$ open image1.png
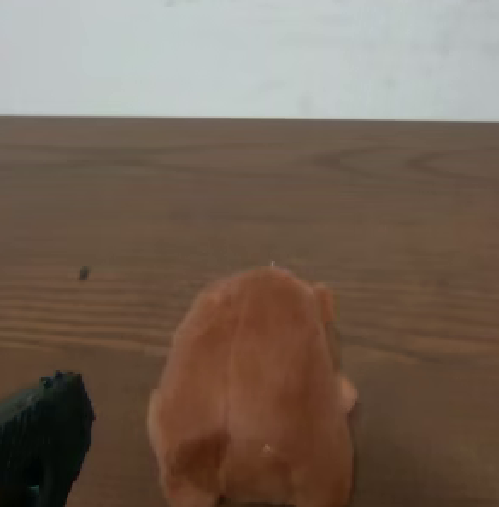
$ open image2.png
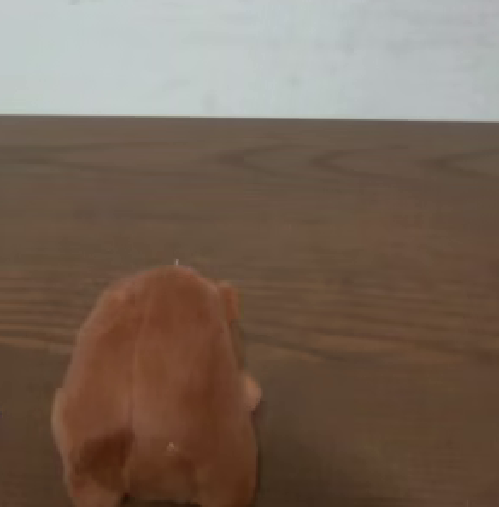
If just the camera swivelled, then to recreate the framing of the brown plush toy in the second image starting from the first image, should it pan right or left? Right.
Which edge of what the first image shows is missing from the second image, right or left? Left.
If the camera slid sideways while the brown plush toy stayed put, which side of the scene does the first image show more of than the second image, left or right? Left.
